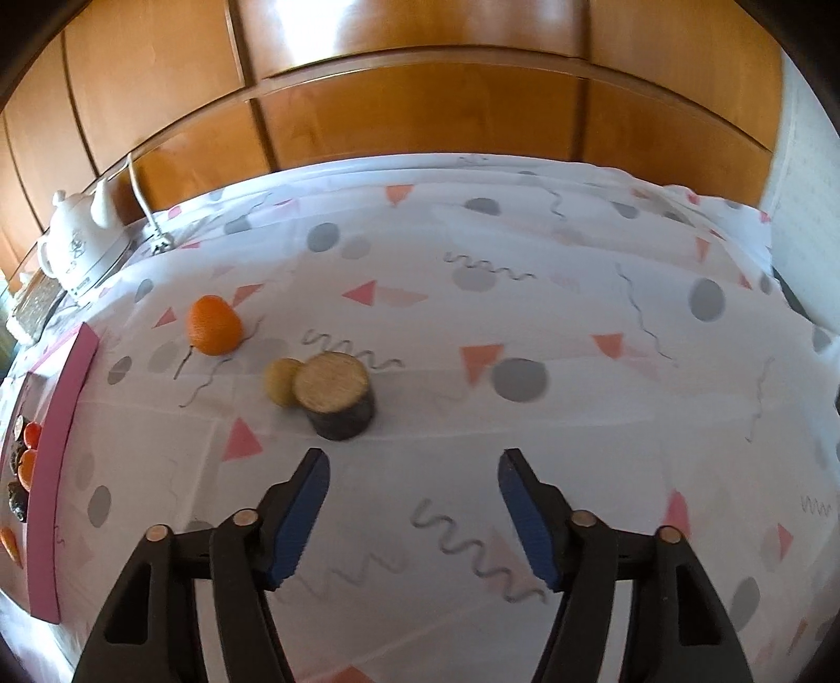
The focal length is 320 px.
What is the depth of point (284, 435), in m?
0.152
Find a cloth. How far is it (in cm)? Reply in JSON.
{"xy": [605, 323], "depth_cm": 18.0}
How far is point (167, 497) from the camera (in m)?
0.128
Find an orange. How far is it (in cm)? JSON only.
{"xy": [214, 326], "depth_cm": 17.1}
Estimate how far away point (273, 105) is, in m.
0.266
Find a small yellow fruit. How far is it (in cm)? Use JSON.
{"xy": [281, 373], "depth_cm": 15.2}
